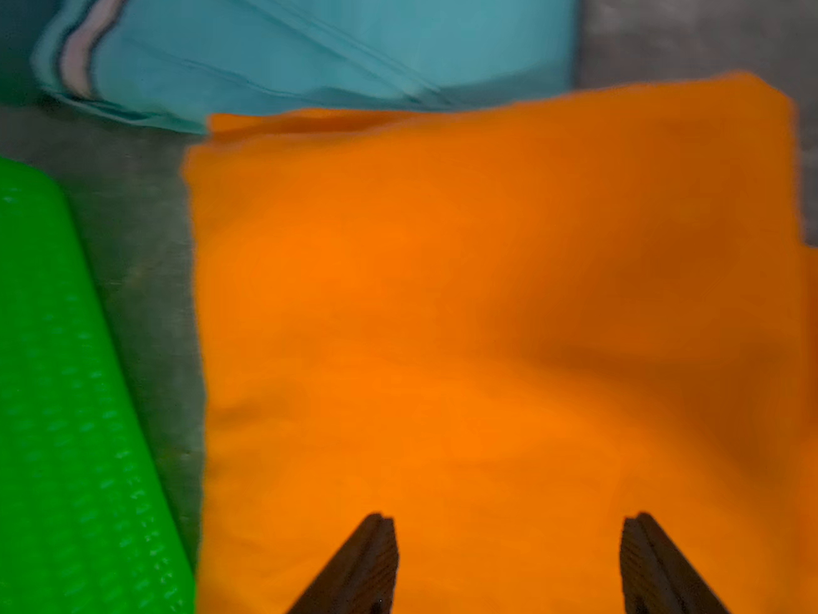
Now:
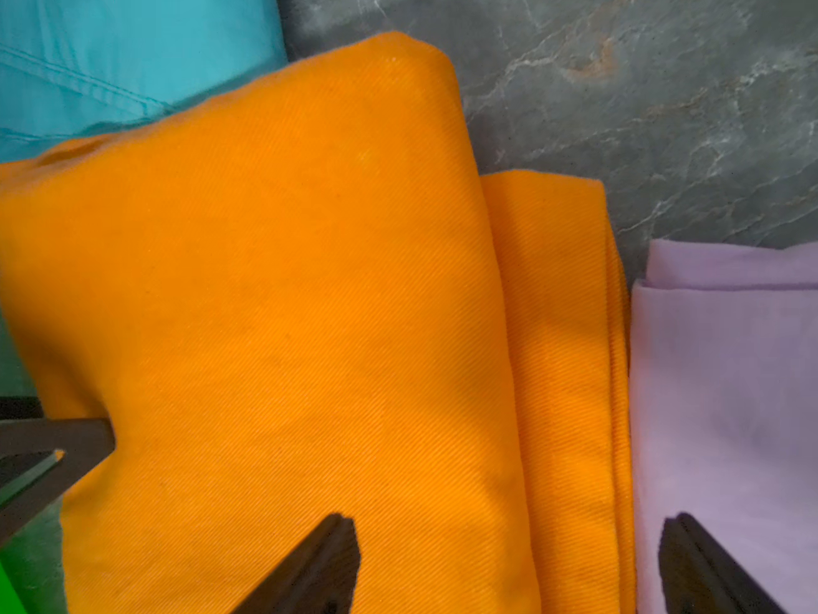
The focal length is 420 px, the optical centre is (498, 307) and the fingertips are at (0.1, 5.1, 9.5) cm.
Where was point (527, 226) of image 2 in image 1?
out of view
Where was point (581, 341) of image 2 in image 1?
out of view
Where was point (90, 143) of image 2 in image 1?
[345, 115]
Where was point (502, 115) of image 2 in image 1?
out of view
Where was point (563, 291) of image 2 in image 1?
out of view
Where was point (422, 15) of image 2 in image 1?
[745, 45]
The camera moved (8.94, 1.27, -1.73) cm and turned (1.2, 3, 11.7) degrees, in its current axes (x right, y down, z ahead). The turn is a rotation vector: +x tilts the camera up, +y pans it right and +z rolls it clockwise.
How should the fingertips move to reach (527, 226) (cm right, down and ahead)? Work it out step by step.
Same point in image 1: out of view, so can't triangulate
Depth by eye ~ 14.9 cm
Right of the camera ~ 1.0 cm
Down from the camera ~ -2.7 cm
From the fingertips = (right, down, depth) - fingertips = (1.0, -2.7, 14.9) - (0.1, 5.1, 9.5) = (0.9, -7.8, 5.4) cm
Between the fingers? no
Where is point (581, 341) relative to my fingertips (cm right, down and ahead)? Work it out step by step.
Same point in image 1: out of view, so can't triangulate
Depth by eye ~ 14.9 cm
Right of the camera = (x - centre x) * depth / focal length = (581 - 498) * 14.9 / 420 = 2.9 cm
Down from the camera = (y - centre y) * depth / focal length = (341 - 307) * 14.9 / 420 = 1.2 cm
From the fingertips = (right, down, depth) - fingertips = (2.9, 1.2, 14.9) - (0.1, 5.1, 9.5) = (2.8, -3.9, 5.4) cm
Between the fingers? no
